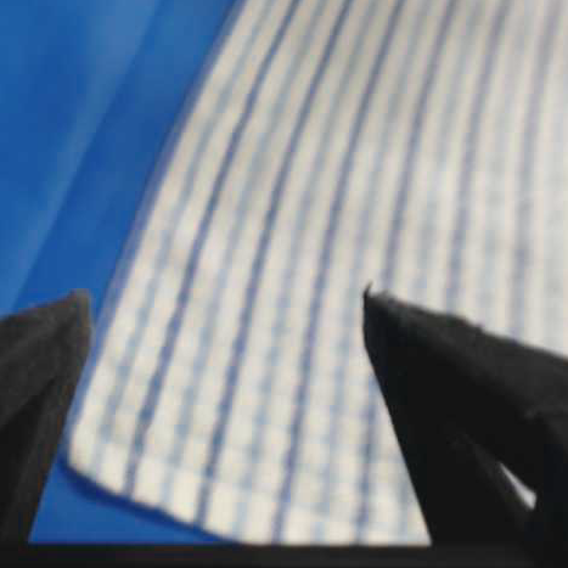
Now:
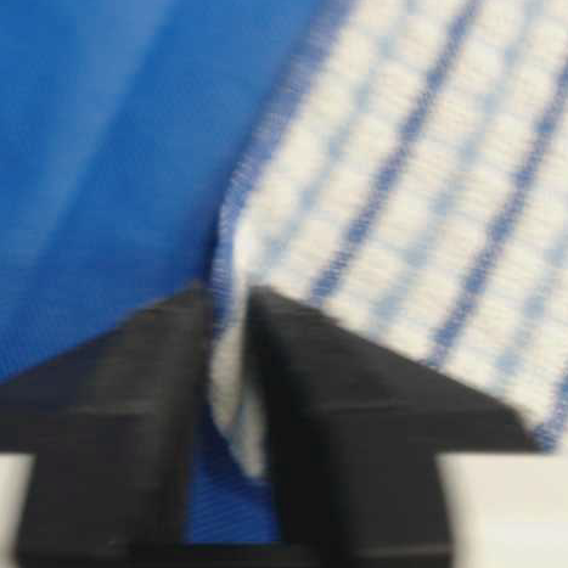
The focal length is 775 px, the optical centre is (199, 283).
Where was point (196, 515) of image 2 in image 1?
[60, 529]
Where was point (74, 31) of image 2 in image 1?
out of view
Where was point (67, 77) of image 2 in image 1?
out of view
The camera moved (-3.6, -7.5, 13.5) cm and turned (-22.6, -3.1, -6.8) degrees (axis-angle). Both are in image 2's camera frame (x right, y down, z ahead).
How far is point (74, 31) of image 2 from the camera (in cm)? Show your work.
Match in image 1: out of view, so can't triangulate
Depth ≈ 16.4 cm
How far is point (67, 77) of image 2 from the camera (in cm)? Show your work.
Match in image 1: out of view, so can't triangulate
Depth ≈ 16.3 cm
